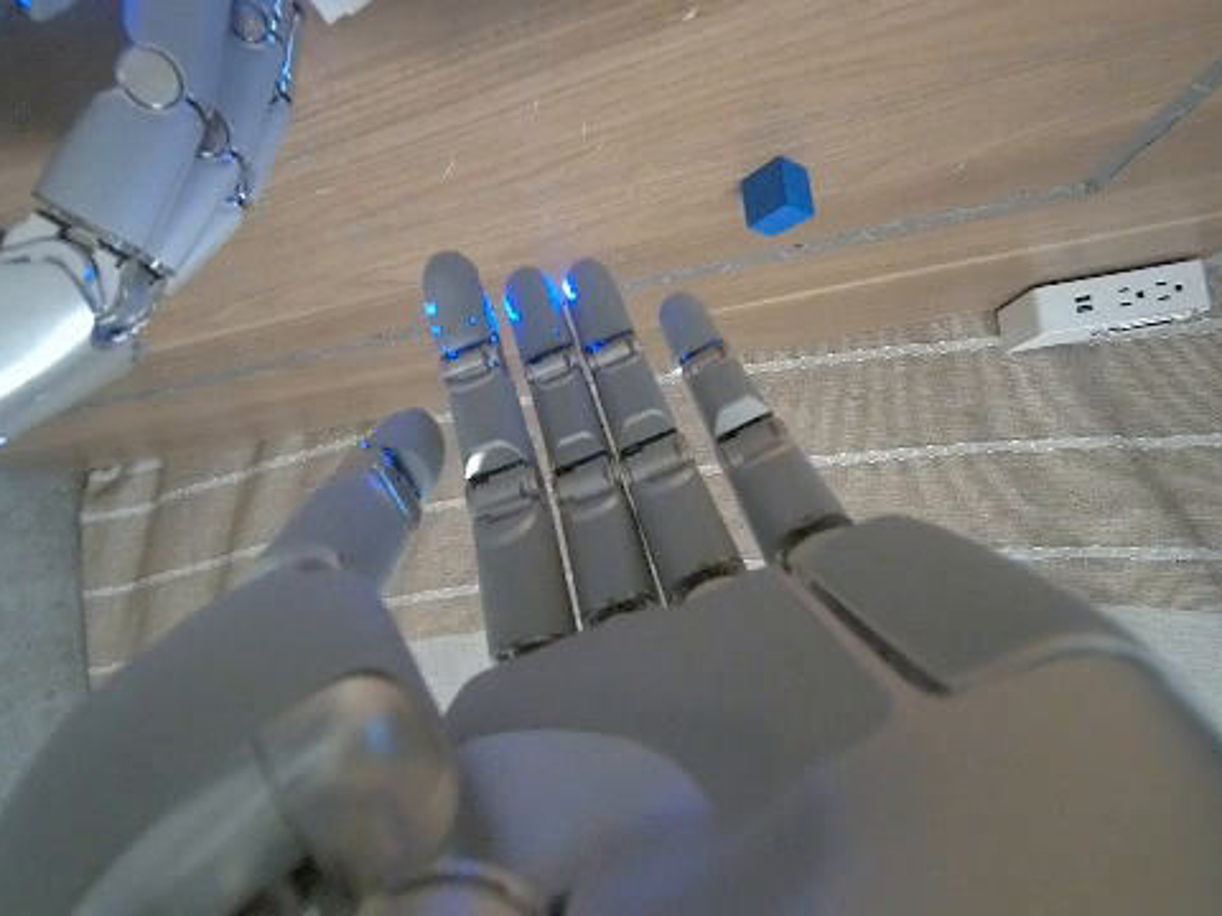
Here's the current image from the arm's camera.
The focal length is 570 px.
To grasp the small blue block at (777, 194), the gripper must open about 34 millimeters.
The distance from the camera to the power strip at (1098, 301) is 517 millimeters.
In this image, the depth of the small blue block at (777, 194) is roughly 293 millimeters.
The vector from the power strip at (1098, 301) to the small blue block at (777, 194) has a length of 428 millimeters.
